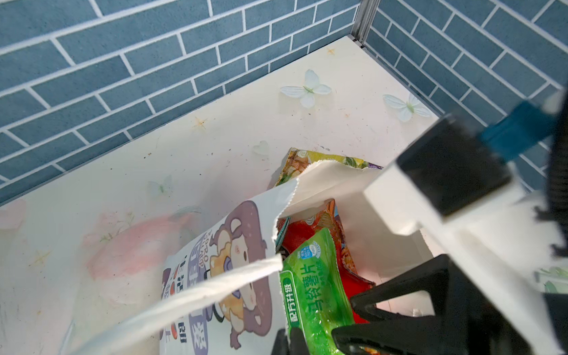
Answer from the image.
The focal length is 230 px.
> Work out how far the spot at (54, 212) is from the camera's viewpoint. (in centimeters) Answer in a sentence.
It's about 38.1 cm away.
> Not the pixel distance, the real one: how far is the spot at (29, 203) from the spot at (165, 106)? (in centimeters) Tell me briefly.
approx 26.9 cm
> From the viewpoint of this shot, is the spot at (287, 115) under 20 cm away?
no
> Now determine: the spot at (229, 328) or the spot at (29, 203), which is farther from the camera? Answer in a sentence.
I'd go with the spot at (29, 203).
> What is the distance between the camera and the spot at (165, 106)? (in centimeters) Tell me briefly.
Roughly 48.2 cm from the viewpoint.
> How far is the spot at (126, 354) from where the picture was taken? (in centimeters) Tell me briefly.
29.1 cm, roughly.
